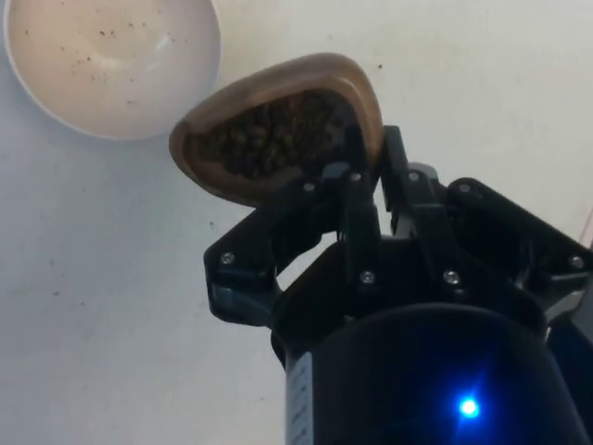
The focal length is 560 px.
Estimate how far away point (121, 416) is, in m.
0.576
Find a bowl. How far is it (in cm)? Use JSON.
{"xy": [110, 64], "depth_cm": 37.6}
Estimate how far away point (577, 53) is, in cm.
46.6
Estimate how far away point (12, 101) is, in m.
0.380
